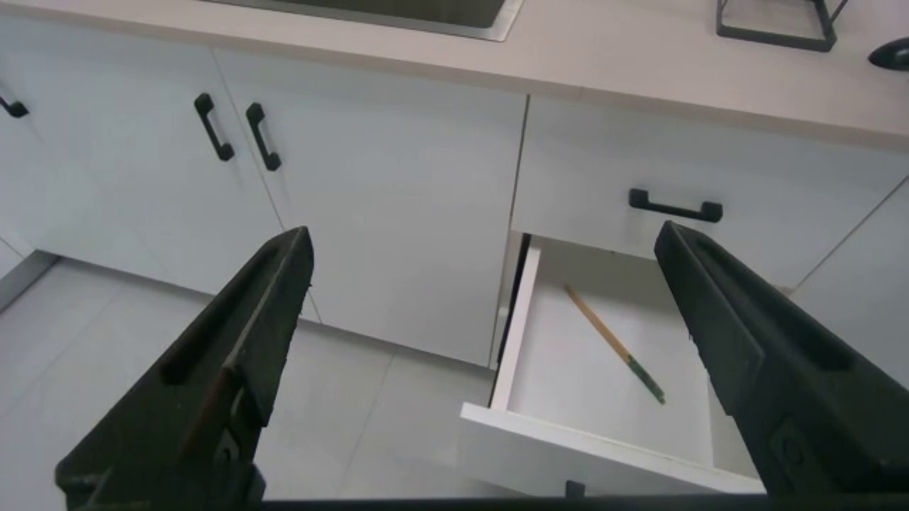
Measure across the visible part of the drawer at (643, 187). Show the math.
Physical span ~ 37.8 cm
Endpoints: (521, 168), (857, 222)
Span in pixels = sqrt((857 - 521)**2 + (222 - 168)**2) = 340 px
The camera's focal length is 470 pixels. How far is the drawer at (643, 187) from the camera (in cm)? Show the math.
Distance = focal length * physical span / span in pixels = 470 * 37.8 / 340 = 52.3 cm
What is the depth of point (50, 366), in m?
1.13
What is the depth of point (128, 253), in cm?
106.8
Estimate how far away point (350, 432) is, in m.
1.05
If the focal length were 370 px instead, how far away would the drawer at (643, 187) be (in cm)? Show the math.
Distance = focal length * physical span / span in pixels = 370 * 37.8 / 340 = 41.1 cm
